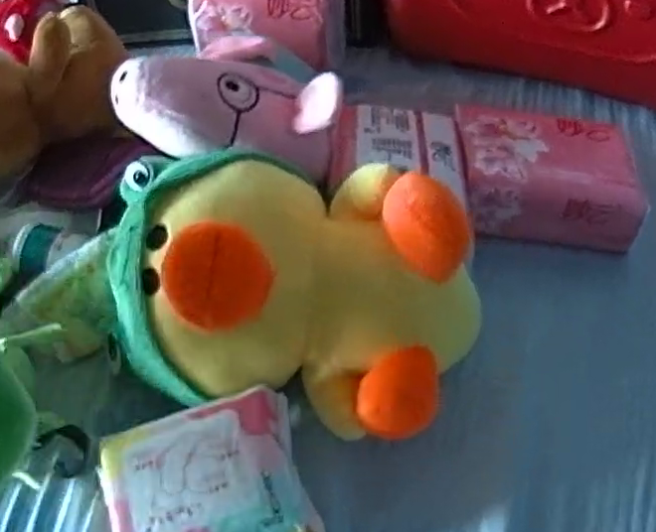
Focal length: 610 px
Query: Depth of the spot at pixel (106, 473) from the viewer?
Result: 24.8 centimeters
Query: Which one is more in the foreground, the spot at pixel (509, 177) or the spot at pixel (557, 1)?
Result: the spot at pixel (509, 177)
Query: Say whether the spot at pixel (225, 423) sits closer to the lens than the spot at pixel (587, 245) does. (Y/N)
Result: Y
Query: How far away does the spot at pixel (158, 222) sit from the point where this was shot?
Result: 26.9 centimeters
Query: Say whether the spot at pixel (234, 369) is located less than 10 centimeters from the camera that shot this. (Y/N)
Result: N
